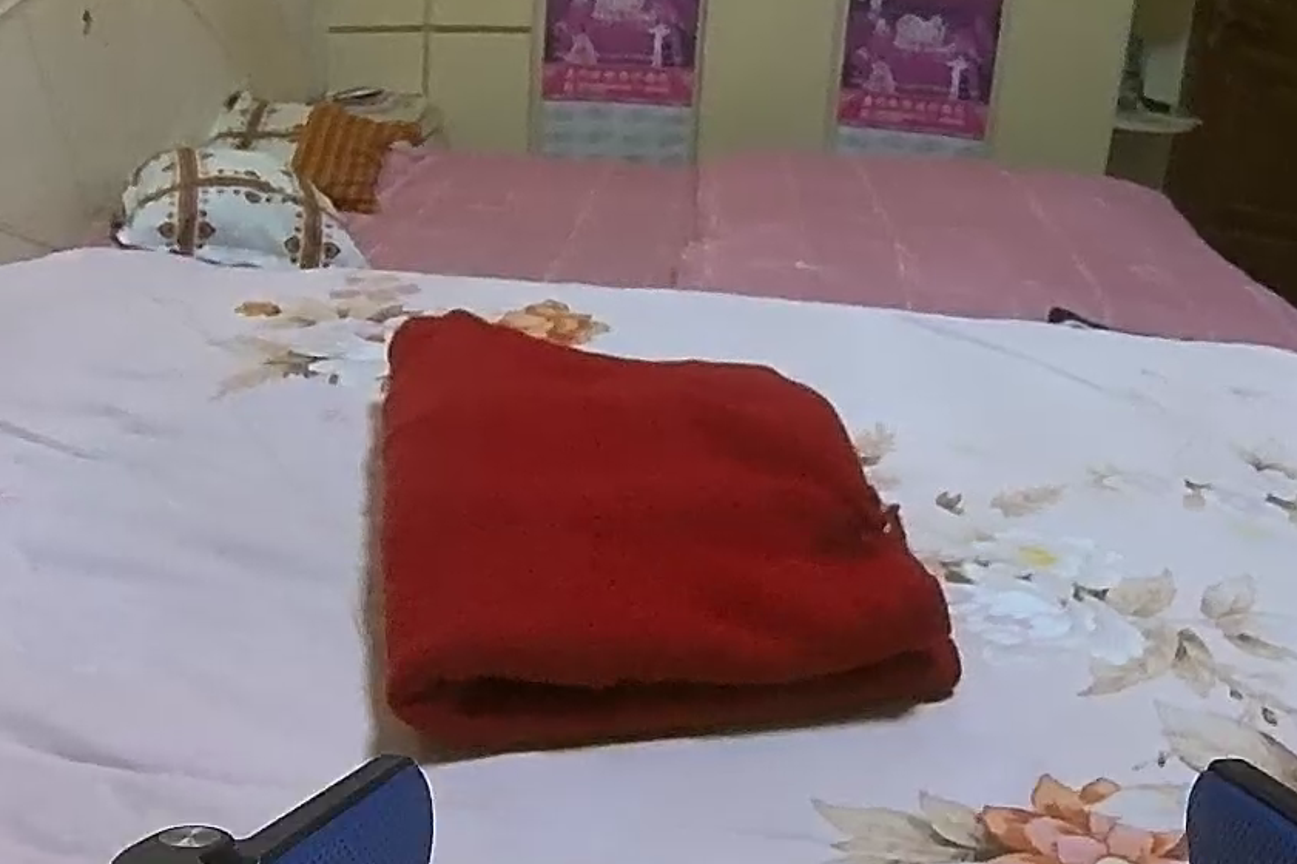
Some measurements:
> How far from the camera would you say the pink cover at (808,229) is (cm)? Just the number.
177.0
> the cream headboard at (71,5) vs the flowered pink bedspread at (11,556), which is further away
cream headboard
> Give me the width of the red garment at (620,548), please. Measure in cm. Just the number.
20.9
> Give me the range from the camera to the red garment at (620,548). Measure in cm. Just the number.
43.0
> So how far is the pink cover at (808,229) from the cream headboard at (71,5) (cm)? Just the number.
123.8
